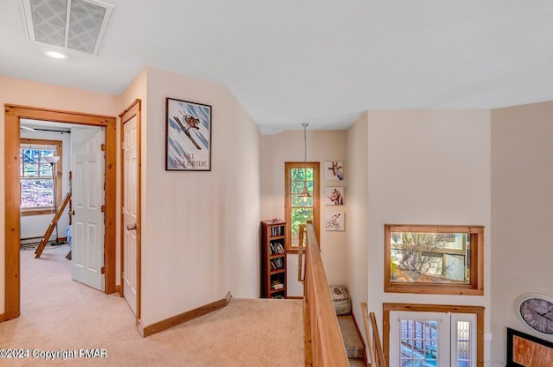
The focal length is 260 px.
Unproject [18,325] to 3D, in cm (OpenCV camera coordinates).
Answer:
(-229, 125, 232)

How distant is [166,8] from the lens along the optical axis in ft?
4.89

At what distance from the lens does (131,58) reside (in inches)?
82.0

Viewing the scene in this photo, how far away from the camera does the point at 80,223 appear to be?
3.23m

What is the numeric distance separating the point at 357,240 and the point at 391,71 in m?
2.93

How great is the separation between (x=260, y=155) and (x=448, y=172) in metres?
3.35

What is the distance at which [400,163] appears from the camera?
384cm

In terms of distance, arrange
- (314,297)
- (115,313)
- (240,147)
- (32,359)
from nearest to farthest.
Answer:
(314,297) → (32,359) → (115,313) → (240,147)

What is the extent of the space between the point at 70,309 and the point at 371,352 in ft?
12.1

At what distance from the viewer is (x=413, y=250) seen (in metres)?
4.02

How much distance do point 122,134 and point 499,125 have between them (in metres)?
4.96

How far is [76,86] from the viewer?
2648 mm

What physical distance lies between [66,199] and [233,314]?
4.32 metres

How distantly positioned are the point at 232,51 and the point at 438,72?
1.93 metres

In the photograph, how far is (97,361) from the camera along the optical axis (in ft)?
6.27

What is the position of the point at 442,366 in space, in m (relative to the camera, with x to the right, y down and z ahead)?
(2.41, 2.65, 3.75)

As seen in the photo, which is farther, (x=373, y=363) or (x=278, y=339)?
(x=373, y=363)

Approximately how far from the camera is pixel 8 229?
94.5 inches

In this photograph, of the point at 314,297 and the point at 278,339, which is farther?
the point at 278,339

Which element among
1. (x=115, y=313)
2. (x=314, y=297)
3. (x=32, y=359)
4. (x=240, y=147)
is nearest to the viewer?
(x=314, y=297)

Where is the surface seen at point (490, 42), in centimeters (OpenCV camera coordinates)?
(157, -103, 190)

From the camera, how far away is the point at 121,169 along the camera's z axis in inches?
113
